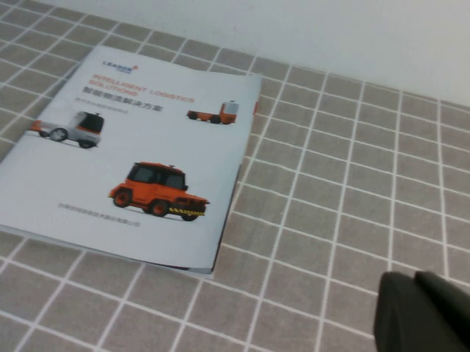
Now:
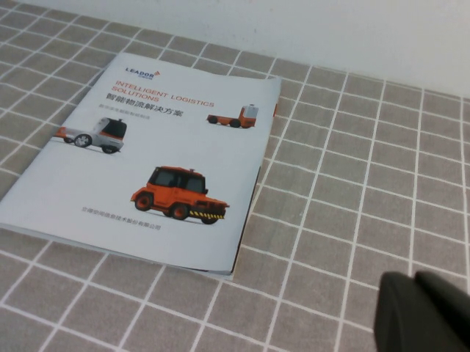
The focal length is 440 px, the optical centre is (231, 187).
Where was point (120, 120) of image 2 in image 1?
[97, 114]
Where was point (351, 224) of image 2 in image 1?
[331, 224]
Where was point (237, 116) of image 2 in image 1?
[217, 113]
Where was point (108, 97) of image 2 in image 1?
[84, 90]
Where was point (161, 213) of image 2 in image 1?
[140, 209]
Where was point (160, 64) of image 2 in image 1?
[139, 59]
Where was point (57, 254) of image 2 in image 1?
[33, 252]
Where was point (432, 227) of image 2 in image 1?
[410, 227]
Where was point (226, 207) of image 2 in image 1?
[206, 203]
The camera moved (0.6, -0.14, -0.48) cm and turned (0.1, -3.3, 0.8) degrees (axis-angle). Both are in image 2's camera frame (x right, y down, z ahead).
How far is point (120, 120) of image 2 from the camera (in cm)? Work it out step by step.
In image 1: (97, 114)
Lens distortion: small
With the camera's turn undone = (97, 114) rotated by (-0.1, 3.3, -0.8) degrees = (123, 118)
Shift in x = 123 - 120 = 3 px, too small to triangulate
Estimated depth ≈ 49.5 cm
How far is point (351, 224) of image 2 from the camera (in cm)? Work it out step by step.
In image 1: (331, 224)
Lens distortion: small
With the camera's turn undone = (331, 224) rotated by (-0.1, 3.3, -0.8) degrees = (359, 224)
Shift in x = 359 - 351 = 8 px, too small to triangulate
Estimated depth ≈ 41.2 cm
